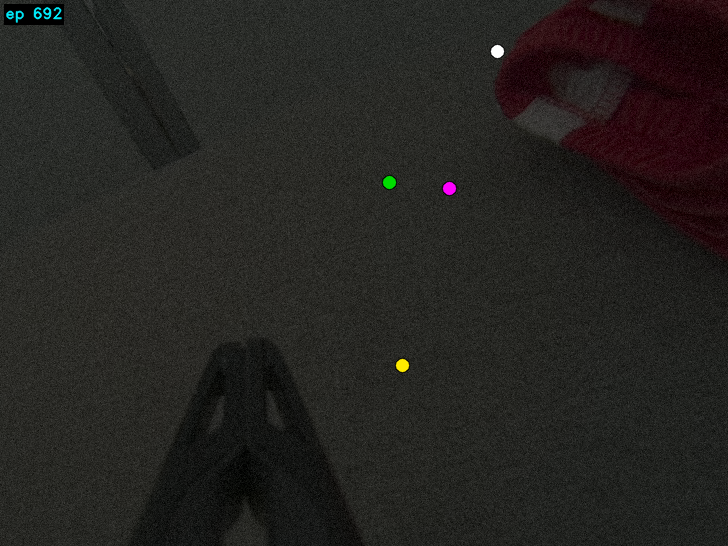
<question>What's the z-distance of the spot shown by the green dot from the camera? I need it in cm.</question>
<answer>28.4 cm or so.</answer>
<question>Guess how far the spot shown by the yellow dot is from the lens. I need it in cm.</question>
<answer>It's about 20.4 cm away.</answer>
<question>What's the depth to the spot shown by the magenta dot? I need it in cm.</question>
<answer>Close to 26.7 cm.</answer>
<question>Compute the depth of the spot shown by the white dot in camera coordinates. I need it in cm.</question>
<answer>Its depth is about 36.2 cm.</answer>
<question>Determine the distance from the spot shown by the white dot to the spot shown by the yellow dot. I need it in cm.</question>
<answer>About 23.2 cm.</answer>
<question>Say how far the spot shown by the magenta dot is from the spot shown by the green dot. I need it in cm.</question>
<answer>Approximately 3.1 cm.</answer>
